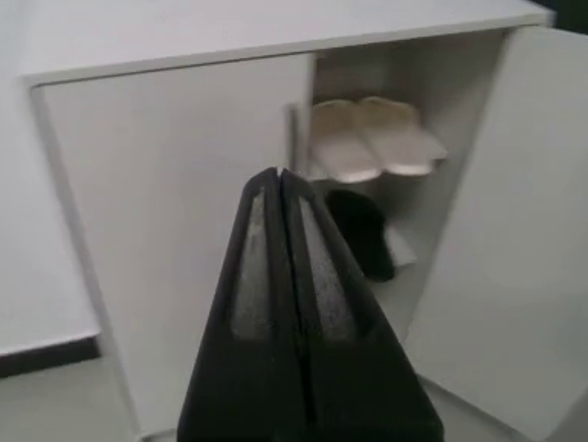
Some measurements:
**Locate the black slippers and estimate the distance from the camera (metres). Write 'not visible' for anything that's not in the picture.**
column 365, row 233, 0.849 m

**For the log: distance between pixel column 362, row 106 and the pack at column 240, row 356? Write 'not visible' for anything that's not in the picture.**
not visible

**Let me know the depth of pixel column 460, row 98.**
approximately 0.656 m

